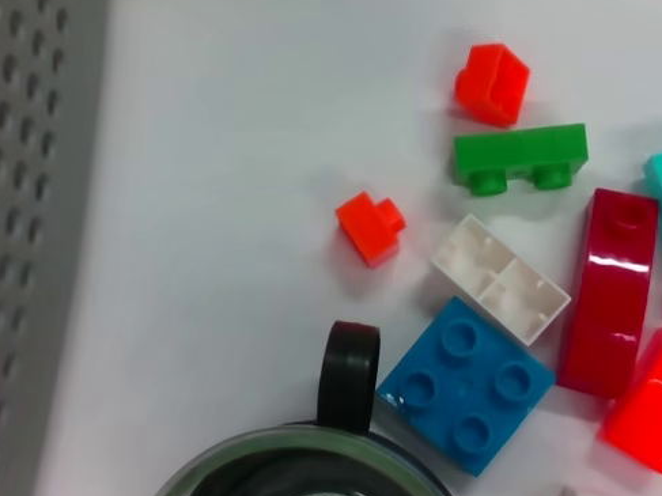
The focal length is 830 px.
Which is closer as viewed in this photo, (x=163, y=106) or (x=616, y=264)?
(x=616, y=264)

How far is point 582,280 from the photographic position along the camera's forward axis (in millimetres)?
202

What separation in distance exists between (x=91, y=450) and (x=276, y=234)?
0.243 feet

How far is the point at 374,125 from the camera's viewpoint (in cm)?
22.3

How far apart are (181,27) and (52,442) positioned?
0.389ft

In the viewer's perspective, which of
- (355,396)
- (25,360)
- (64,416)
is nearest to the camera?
(355,396)

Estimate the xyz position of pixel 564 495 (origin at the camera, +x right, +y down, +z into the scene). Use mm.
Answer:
(55, 58, 198)

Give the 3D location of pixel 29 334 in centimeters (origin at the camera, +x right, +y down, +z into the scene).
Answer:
(-6.9, 2.0, 18.9)

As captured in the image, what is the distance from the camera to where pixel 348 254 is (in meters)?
0.218

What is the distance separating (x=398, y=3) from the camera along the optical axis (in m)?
0.229

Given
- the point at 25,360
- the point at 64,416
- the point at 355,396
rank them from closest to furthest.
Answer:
the point at 355,396
the point at 25,360
the point at 64,416

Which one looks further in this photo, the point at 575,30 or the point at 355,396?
the point at 575,30

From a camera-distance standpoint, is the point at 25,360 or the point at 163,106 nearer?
the point at 25,360

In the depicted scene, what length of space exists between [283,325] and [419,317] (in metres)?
0.035

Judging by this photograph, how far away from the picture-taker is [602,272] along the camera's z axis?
201 millimetres

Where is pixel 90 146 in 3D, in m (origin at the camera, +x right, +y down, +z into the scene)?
(-0.063, -0.027, 0.217)

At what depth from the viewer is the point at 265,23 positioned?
0.760ft

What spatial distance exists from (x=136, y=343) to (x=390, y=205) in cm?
7.7

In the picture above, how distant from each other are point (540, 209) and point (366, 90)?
5.6 cm

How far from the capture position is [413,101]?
0.223 meters

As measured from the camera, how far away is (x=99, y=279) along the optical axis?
8.80 inches

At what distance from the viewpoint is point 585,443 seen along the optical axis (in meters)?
0.205

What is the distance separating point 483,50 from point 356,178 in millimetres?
46
